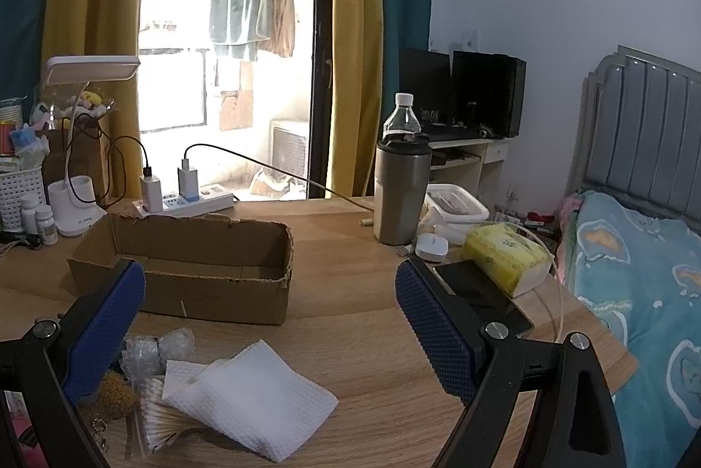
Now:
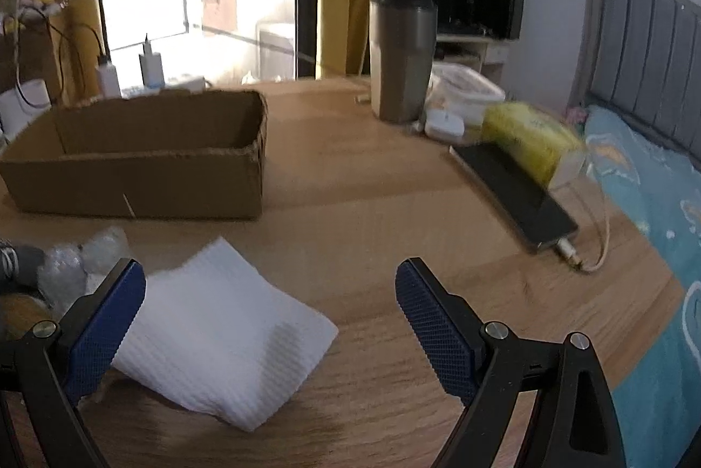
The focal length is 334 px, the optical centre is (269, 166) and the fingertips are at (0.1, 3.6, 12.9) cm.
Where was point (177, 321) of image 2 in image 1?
[231, 391]
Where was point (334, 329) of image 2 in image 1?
[336, 401]
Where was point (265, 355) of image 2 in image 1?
[289, 415]
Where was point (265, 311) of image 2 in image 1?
[289, 387]
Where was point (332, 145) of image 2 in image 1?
[338, 266]
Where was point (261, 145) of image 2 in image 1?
[290, 275]
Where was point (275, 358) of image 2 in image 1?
[296, 417]
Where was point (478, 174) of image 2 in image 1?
[453, 290]
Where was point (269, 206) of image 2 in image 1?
[290, 316]
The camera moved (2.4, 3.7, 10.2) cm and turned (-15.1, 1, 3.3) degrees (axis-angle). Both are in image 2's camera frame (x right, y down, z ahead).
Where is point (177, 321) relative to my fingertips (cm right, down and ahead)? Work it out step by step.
In image 1: (231, 391)
Lens distortion: too large to triangulate
Depth by eye ≈ 14.8 cm
Right of the camera ≈ -4.5 cm
Down from the camera ≈ 7.7 cm
From the fingertips = (right, down, depth) − fingertips = (-4.5, 7.7, 14.8) − (0.1, 3.6, 12.9) = (-4.6, 4.1, 1.9) cm
Would closing now pinch that exact spot? no
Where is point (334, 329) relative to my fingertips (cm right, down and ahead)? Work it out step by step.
In image 1: (336, 401)
Lens distortion: too large to triangulate
Depth by eye ≈ 17.1 cm
Right of the camera ≈ 3.7 cm
Down from the camera ≈ 9.3 cm
From the fingertips = (right, down, depth) − fingertips = (3.7, 9.3, 17.1) − (0.1, 3.6, 12.9) = (3.6, 5.7, 4.2) cm
Would closing now pinch that exact spot? no
